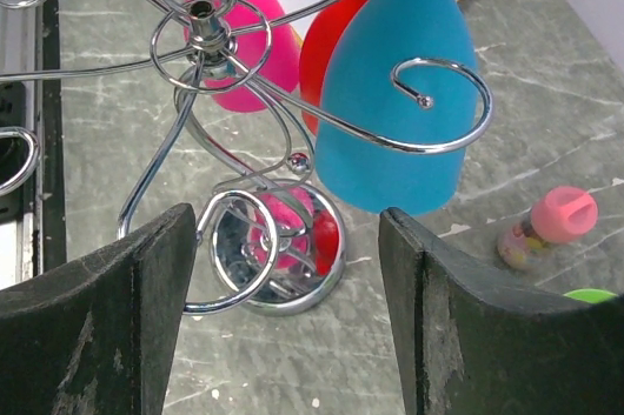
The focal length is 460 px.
* **breadth of the small pink-capped bottle at pixel column 564, row 215:** 1.4 inches
* **range to the small pink-capped bottle at pixel column 564, row 215:** 14.4 inches
